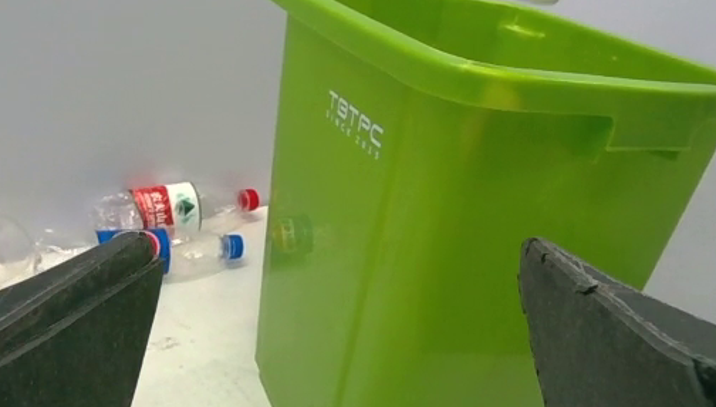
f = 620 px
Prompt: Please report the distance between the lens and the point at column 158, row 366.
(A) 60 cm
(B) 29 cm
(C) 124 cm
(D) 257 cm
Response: (A) 60 cm

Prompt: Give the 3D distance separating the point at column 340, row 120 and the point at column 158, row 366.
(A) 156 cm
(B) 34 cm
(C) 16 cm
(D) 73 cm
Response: (B) 34 cm

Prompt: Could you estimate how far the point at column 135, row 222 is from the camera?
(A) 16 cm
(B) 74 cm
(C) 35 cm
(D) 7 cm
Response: (B) 74 cm

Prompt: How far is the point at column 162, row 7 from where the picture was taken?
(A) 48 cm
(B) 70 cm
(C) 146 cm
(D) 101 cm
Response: (B) 70 cm

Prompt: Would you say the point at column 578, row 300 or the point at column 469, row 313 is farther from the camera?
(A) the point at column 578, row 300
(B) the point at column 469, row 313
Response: (B) the point at column 469, row 313

